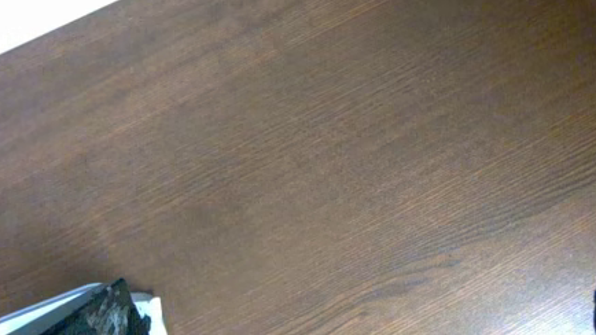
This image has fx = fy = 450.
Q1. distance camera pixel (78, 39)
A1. About 511 millimetres

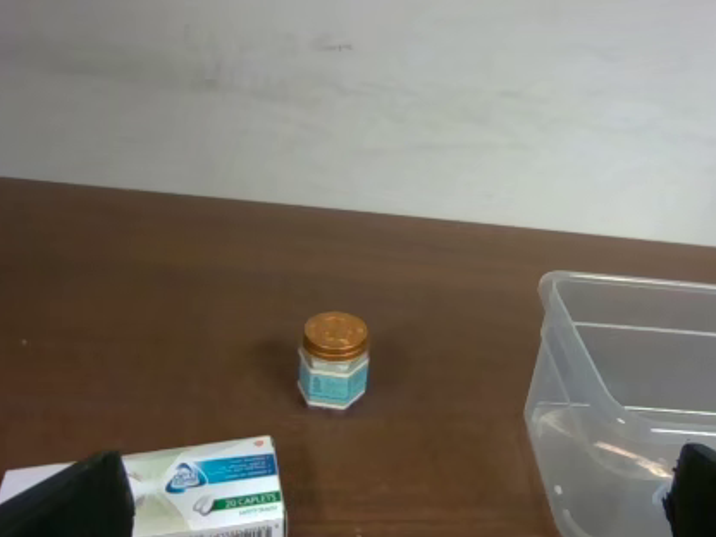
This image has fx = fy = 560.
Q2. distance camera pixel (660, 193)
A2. About 615 millimetres

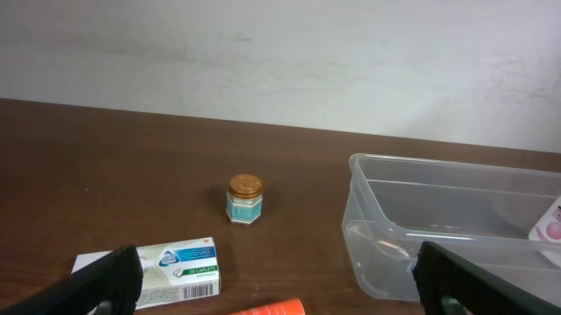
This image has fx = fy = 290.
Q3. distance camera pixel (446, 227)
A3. About 387 millimetres

